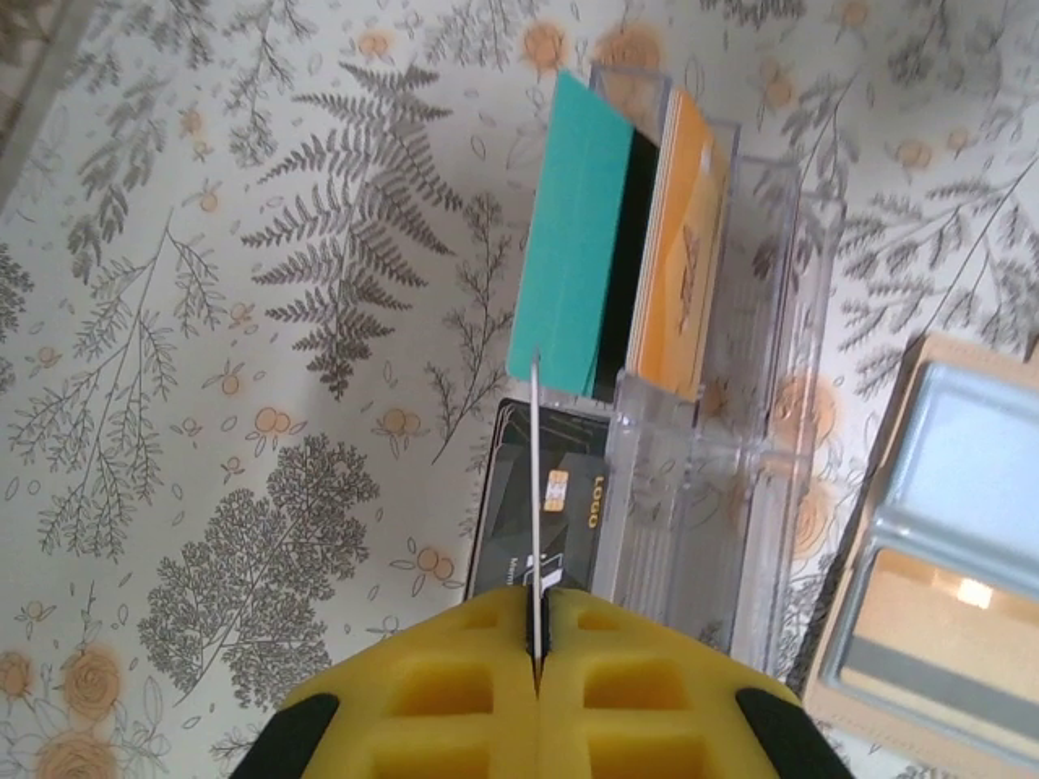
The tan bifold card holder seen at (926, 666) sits 237 millimetres from the camera.
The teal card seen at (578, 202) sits 176 millimetres from the camera.
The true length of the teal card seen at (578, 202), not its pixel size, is 84 millimetres.
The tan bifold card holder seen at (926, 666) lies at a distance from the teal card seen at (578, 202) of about 217 millimetres.
